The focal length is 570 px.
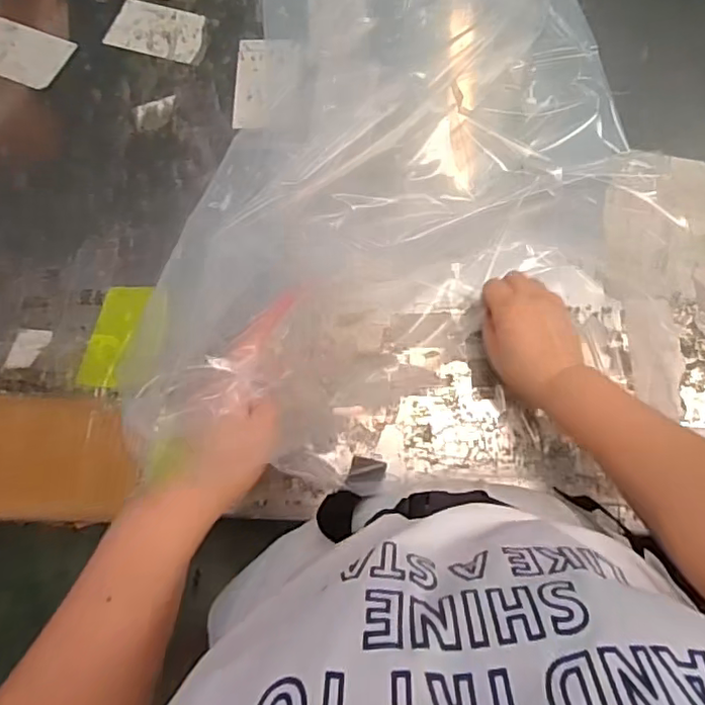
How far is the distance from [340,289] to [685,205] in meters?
0.39

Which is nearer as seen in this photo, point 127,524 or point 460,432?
point 127,524

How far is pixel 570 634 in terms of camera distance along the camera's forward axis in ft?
0.83

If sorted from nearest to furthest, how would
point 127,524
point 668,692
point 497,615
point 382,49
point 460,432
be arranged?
point 668,692 < point 497,615 < point 127,524 < point 460,432 < point 382,49

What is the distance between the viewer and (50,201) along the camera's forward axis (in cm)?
63.5

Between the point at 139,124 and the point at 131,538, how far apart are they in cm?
47.4

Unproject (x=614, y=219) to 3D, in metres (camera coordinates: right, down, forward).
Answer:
(0.288, -0.147, 0.588)

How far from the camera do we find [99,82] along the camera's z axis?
66.4 centimetres

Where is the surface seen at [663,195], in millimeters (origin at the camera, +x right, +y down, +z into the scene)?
(344, -174, 584)

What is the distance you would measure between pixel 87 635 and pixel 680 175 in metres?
0.65

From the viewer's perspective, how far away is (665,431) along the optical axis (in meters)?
0.40

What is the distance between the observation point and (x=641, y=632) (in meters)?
0.25

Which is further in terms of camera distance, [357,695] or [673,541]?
[673,541]

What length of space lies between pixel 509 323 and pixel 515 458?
0.14m

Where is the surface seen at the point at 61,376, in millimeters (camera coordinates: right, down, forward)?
(-278, 14, 599)

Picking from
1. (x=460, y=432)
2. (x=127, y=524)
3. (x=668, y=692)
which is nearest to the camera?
(x=668, y=692)

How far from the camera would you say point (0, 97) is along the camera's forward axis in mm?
673

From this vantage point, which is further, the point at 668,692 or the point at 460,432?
the point at 460,432

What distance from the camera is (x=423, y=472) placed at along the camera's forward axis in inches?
22.05

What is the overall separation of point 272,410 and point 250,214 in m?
0.15

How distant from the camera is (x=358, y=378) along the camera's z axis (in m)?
0.58

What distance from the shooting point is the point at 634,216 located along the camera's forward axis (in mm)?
586

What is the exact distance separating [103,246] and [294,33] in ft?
1.11
